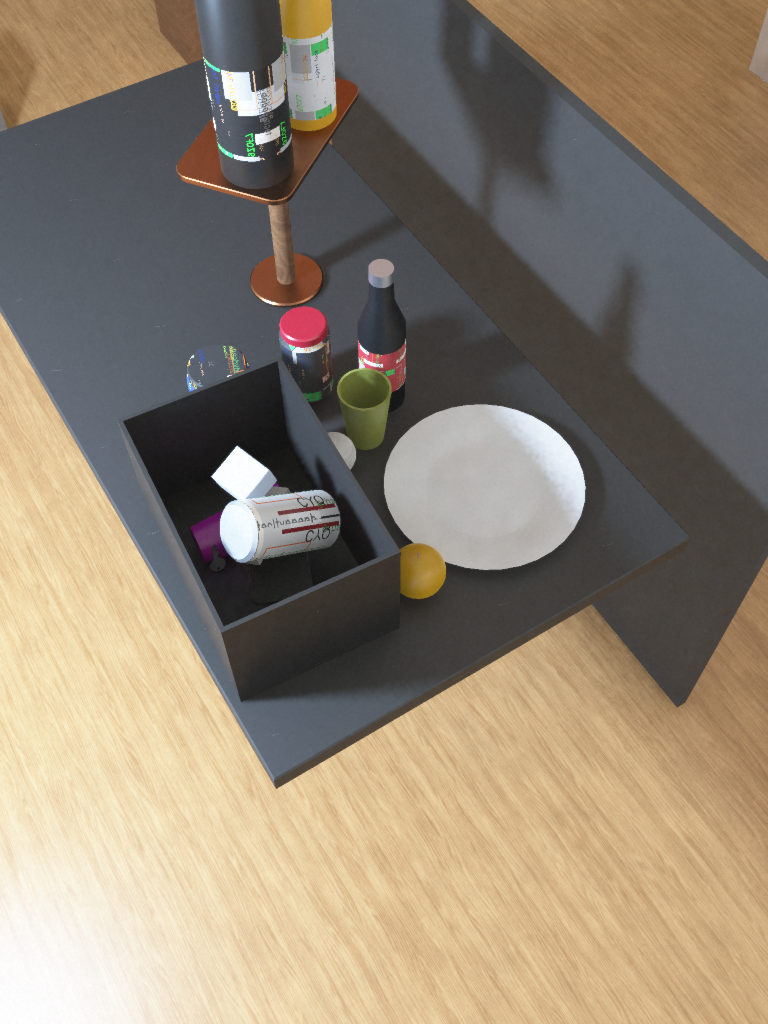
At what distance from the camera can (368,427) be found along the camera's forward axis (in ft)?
4.431

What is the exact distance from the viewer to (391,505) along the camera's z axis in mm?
1332

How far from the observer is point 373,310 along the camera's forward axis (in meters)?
1.294

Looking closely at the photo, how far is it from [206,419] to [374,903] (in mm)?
928

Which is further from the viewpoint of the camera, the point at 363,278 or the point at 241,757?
the point at 241,757

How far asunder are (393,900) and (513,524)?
2.581ft

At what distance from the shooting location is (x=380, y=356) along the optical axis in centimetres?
133.8

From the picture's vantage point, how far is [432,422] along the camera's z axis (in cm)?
140.4

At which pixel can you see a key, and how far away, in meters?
(217, 561), 1.244 meters

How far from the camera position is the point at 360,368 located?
1.351 meters

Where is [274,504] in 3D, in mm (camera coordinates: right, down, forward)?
(-116, -8, 1147)

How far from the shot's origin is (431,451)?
1.387 meters

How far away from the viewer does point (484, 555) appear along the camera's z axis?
4.252ft

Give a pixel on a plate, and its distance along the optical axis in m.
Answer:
(484, 486), 1.361 m

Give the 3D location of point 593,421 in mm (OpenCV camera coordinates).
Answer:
(341, -147, 1762)

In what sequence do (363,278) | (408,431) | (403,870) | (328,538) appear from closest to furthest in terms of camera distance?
1. (328,538)
2. (408,431)
3. (363,278)
4. (403,870)

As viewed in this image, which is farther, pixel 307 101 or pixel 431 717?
pixel 431 717

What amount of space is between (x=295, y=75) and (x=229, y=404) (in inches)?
15.55

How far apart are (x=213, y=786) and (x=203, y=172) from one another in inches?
42.15
